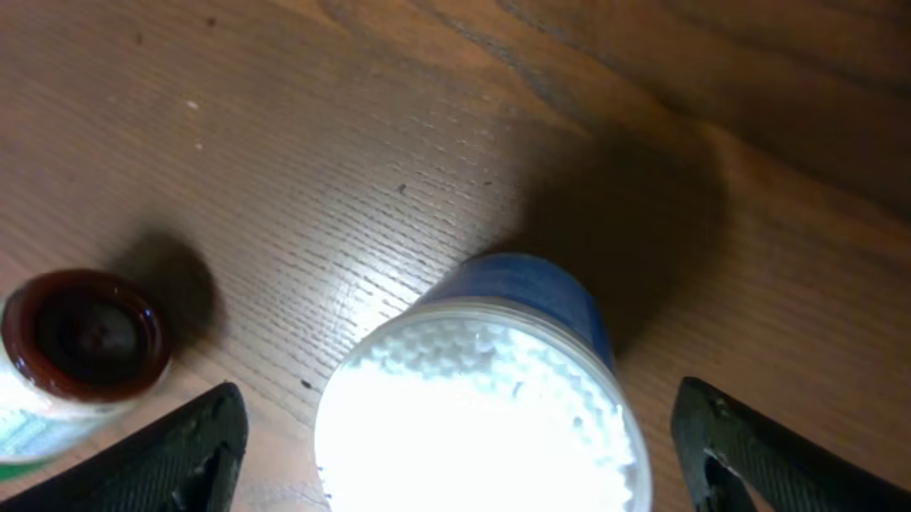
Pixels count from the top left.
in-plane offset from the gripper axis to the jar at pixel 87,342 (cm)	left: 15.2; down: 4.2
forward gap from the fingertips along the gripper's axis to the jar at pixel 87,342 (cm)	8.5
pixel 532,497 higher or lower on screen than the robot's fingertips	lower
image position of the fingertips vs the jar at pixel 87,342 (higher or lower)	lower
